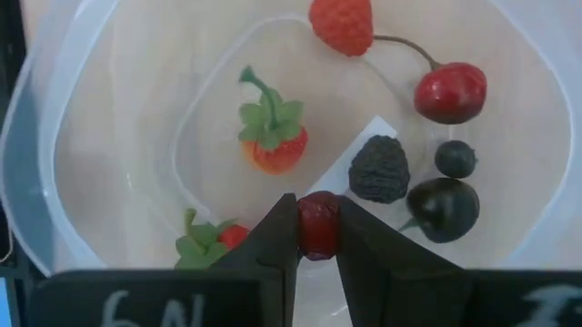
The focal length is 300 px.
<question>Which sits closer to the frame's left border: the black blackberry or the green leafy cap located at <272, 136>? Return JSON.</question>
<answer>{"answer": "the green leafy cap"}</answer>
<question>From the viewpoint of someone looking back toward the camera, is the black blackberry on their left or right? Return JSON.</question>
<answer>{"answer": "left"}</answer>
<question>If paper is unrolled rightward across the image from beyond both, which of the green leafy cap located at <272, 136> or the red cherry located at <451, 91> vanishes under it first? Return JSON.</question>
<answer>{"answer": "the green leafy cap"}</answer>
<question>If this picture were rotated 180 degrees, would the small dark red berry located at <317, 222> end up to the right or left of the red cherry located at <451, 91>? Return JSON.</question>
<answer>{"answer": "right"}</answer>
